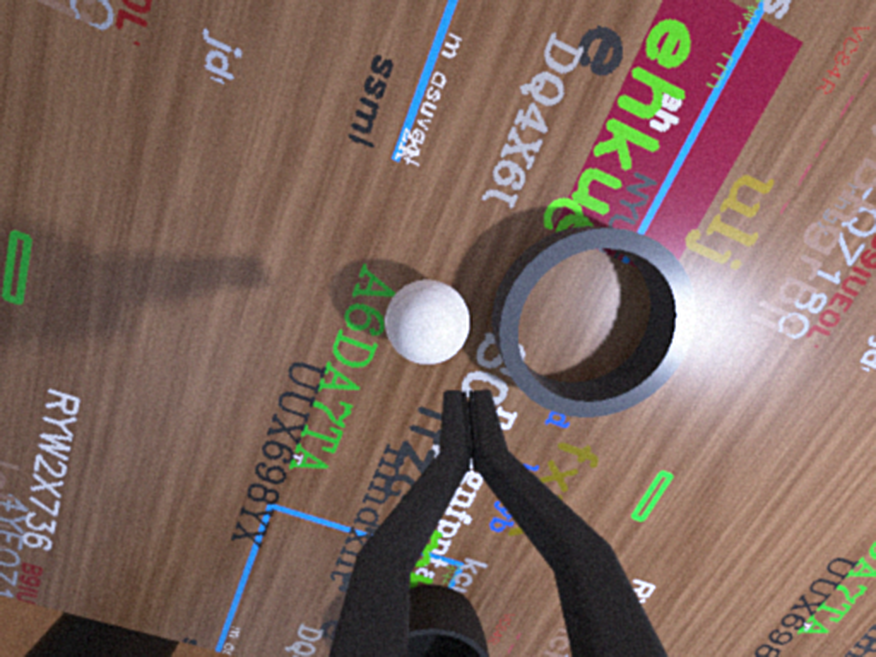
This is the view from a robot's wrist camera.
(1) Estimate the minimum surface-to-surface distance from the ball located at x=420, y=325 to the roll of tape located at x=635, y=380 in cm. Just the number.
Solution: 1.4
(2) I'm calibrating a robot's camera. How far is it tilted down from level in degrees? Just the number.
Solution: 74
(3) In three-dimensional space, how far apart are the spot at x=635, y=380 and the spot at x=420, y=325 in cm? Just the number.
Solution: 11.6
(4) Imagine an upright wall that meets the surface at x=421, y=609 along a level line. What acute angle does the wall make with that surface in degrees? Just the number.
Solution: 6
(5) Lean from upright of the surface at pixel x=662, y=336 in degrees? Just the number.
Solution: 0
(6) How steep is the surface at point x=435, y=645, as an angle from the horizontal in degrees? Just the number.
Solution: 1
